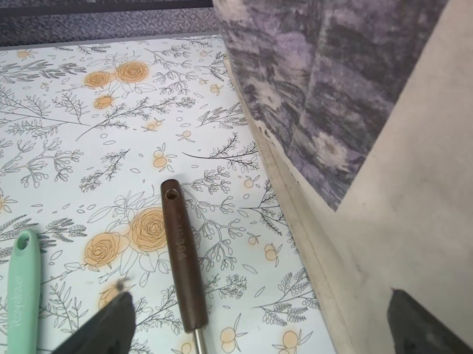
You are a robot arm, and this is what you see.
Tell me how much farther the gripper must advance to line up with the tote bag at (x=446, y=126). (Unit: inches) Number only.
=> 0.8
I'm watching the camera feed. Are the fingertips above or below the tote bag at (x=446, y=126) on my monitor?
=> below
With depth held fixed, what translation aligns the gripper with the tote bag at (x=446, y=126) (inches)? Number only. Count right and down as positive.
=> +2.4, -2.3
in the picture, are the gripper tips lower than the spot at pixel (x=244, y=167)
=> yes
